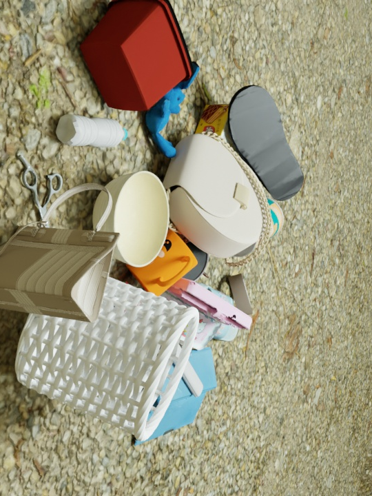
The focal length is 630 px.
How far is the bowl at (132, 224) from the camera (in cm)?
100.3
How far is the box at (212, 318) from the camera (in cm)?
116.6
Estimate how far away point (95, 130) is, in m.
0.92
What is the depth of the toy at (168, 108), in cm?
108.1
